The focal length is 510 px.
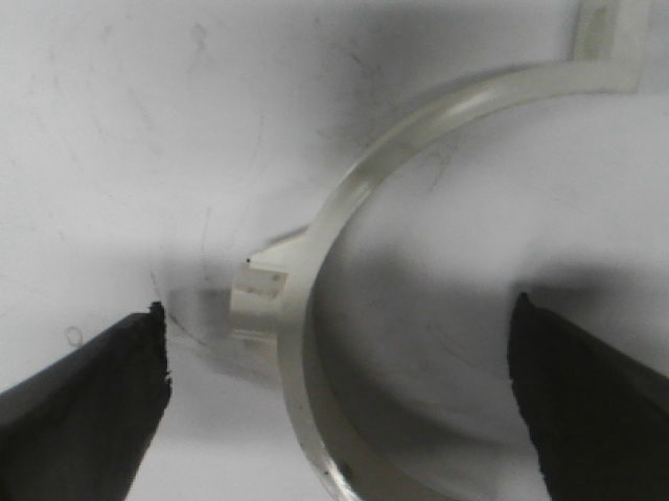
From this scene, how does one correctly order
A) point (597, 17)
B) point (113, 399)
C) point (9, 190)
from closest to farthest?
point (113, 399), point (597, 17), point (9, 190)

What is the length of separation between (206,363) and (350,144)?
0.07 meters

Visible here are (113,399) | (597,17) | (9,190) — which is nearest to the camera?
(113,399)

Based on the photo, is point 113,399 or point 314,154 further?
point 314,154

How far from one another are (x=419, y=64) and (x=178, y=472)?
0.410 feet

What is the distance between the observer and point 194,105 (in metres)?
0.12

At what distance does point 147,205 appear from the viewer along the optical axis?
0.415ft

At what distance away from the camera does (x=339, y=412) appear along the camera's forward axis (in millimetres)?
132

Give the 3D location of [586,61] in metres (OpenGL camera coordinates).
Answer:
(0.053, 0.035, -0.110)

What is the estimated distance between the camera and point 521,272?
0.12 meters

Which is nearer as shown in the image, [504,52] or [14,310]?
[504,52]

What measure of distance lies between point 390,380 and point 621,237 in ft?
0.21

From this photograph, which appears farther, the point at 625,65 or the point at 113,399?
the point at 625,65

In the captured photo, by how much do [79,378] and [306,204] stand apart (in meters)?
0.06

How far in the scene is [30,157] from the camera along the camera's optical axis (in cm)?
12.6

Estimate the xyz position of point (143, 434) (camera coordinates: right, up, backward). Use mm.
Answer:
(-38, -41, -101)

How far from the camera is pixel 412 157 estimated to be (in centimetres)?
10.9

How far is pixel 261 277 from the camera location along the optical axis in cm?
12.0

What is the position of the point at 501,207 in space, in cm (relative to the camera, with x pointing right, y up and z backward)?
(3.8, 0.5, -11.9)

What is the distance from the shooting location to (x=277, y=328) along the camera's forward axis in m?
0.12

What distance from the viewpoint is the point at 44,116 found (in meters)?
0.12

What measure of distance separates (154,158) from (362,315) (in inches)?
2.51

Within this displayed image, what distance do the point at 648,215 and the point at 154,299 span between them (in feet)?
0.39
